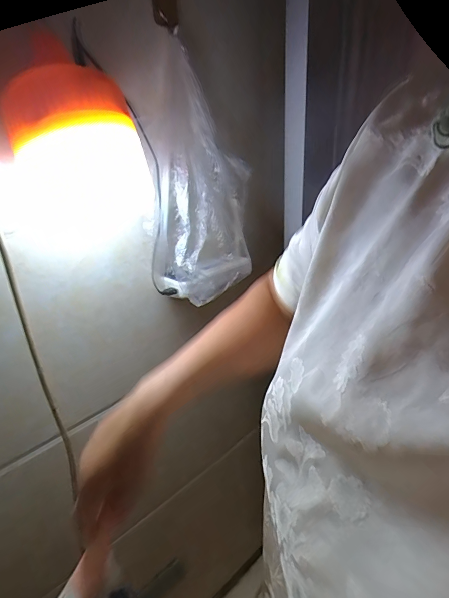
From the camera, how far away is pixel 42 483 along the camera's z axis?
0.537 meters

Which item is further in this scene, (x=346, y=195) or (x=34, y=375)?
(x=34, y=375)

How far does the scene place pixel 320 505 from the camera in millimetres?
184

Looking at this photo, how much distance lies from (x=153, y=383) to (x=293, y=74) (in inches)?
17.52

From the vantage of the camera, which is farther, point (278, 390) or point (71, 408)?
point (71, 408)

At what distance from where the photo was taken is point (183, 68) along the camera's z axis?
1.493 feet

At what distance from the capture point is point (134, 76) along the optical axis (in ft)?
1.350

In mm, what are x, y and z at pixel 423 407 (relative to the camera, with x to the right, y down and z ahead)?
(75, 41, 137)

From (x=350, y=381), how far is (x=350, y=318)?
39 mm

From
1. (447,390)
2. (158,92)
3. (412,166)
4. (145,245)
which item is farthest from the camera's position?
(145,245)

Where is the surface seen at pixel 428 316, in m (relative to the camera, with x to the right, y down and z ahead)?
(0.083, 0.007, 0.147)

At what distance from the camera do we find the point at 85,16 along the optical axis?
0.308 metres

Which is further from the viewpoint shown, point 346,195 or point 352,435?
point 346,195

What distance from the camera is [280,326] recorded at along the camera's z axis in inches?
14.71

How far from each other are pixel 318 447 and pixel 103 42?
0.390m

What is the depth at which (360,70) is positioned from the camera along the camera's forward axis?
0.525 meters

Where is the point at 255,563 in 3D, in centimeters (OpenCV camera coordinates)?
(9.6, 80.9, 110.6)

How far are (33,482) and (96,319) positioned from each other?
0.851 ft

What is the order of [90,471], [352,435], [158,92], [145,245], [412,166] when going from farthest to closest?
[145,245]
[158,92]
[90,471]
[412,166]
[352,435]

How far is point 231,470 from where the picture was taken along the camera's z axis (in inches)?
33.56

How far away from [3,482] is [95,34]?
55.2cm

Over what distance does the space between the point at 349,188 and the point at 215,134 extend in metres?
0.344

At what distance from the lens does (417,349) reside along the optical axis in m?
0.150
